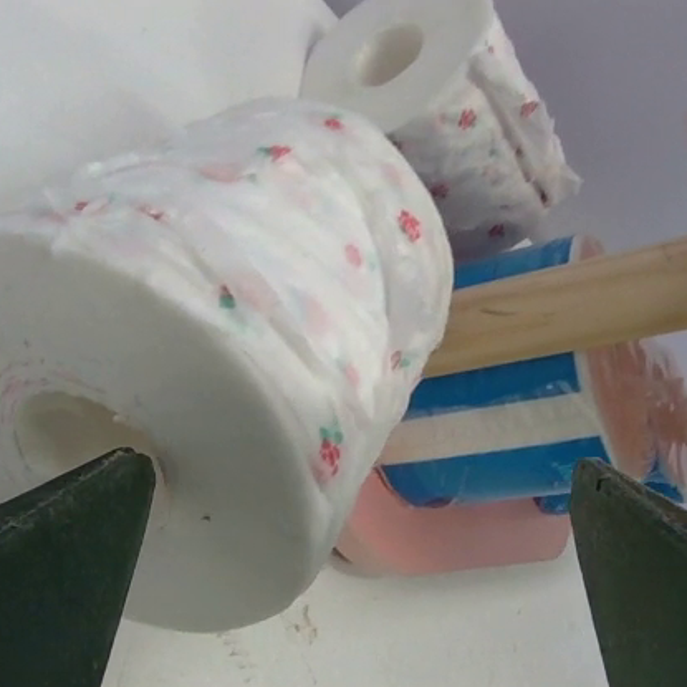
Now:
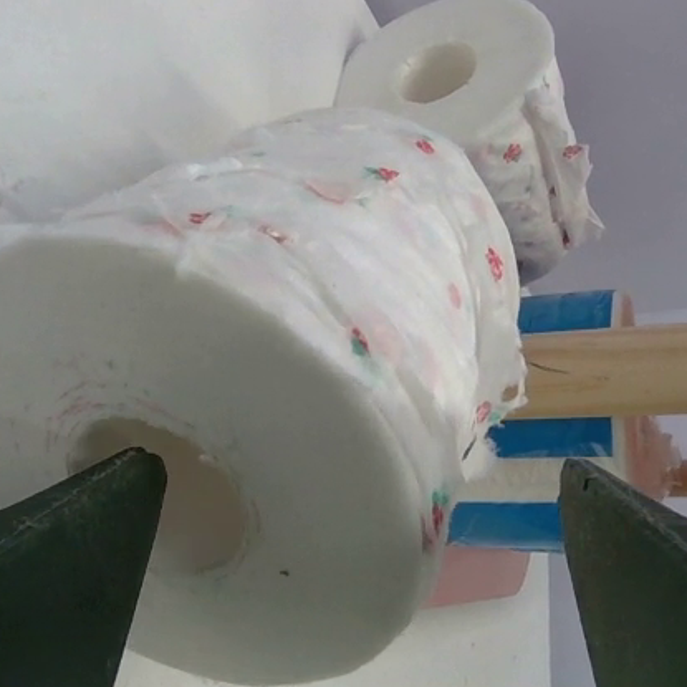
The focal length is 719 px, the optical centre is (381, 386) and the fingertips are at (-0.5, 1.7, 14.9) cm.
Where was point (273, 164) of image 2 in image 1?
[174, 155]
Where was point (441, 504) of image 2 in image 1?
[334, 440]
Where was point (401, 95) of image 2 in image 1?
[357, 81]
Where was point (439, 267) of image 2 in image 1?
[335, 230]
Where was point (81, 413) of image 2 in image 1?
[16, 391]
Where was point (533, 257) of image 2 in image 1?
[512, 219]
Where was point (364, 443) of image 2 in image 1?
[237, 386]
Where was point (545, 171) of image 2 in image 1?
[506, 132]
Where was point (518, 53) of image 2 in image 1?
[461, 23]
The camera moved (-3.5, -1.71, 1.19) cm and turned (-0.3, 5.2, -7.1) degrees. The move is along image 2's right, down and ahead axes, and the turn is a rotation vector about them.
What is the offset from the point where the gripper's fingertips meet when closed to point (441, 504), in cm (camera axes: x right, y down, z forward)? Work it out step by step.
Match in image 1: (334, 440)
Lens distortion: small
Corrected for the turn = (334, 440) rotated by (0.3, -5.2, 7.1) degrees = (262, 426)
Parallax in x = 262 - 441 = -179 px
Pixels from centre = 262 - 381 = -119 px
Depth = (focal length * move right - pixels from centre * move ahead) / parallax = (719 * (-3.5) - (-119) * 1.19) / (-179) = (-2516.5 - (-141.61)) / (-179) = -2374.89 / (-179) = 13.3 cm
Right of the camera = (x - centre x) * depth / focal length = (441 - 381) * 13.3 / 719 = 1.1 cm
Down from the camera = (y - centre y) * depth / focal length = (504 - 386) * 13.3 / 719 = 2.2 cm
From the fingertips = (right, down, depth) - fingertips = (1.1, 2.2, 13.3) - (-0.5, 1.7, 14.9) = (1.6, 0.5, -1.6) cm
Would closing now pinch that exact spot? yes
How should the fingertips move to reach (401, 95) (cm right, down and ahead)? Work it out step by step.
Match in image 1: (357, 81)
Lens distortion: small
Corrected for the turn = (357, 81) rotated by (0.3, -5.2, 7.1) degrees = (330, 70)
Parallax in x = 330 - 401 = -71 px
Pixels from centre = 330 - 381 = -51 px
Depth = (focal length * move right - pixels from centre * move ahead) / parallax = (719 * (-3.5) - (-51) * 1.19) / (-71) = (-2516.5 - (-60.69)) / (-71) = -2455.81 / (-71) = 34.6 cm
Right of the camera = (x - centre x) * depth / focal length = (401 - 381) * 34.6 / 719 = 1.0 cm
Down from the camera = (y - centre y) * depth / focal length = (95 - 386) * 34.6 / 719 = -14.0 cm
From the fingertips = (right, down, depth) - fingertips = (1.0, -14.0, 34.6) - (-0.5, 1.7, 14.9) = (1.5, -15.7, 19.7) cm
Would closing now pinch that exact spot? no
